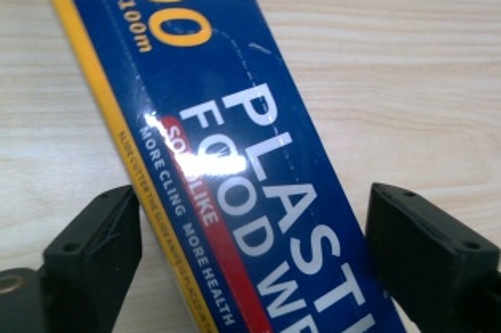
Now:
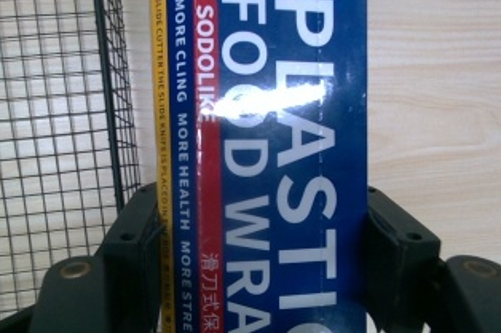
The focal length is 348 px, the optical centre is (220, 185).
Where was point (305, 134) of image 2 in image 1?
moved
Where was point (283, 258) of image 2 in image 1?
moved
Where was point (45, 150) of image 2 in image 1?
out of view
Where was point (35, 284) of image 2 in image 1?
out of view
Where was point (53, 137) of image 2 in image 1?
out of view
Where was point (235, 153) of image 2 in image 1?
moved
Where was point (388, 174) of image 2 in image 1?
hidden
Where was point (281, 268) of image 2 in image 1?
moved
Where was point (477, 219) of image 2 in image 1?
out of view
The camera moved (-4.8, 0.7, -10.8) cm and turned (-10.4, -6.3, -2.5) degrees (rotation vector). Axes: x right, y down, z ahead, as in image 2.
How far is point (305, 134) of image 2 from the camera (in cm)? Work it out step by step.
Match in image 1: it moved, so can't triangulate
Estimated depth ≈ 7.8 cm
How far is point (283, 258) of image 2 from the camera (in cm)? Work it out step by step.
Match in image 1: it moved, so can't triangulate
Estimated depth ≈ 7.9 cm
